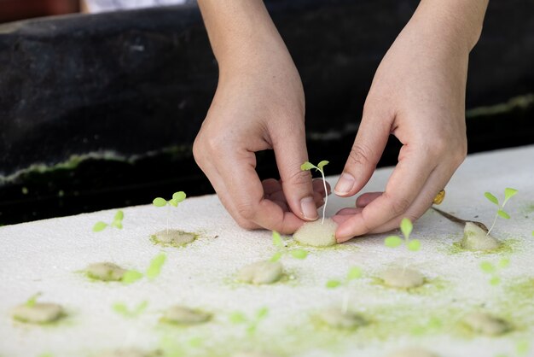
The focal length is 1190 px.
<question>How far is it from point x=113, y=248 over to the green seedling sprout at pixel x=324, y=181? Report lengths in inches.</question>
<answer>6.4in or so.</answer>
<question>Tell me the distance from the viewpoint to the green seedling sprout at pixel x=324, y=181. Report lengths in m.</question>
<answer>Approximately 0.879m.</answer>
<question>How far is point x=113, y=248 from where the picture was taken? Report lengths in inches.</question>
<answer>Close to 33.7in.</answer>
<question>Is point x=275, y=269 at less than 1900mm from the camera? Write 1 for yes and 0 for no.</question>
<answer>1</answer>
